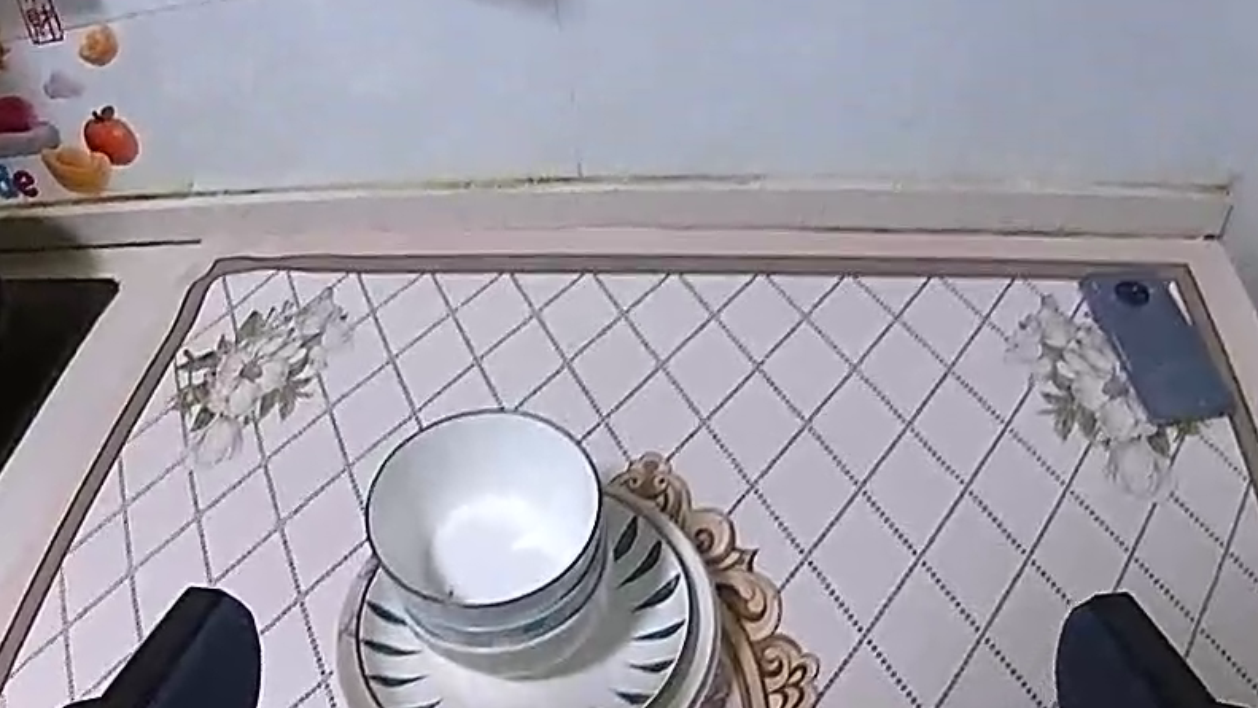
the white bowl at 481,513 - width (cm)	12
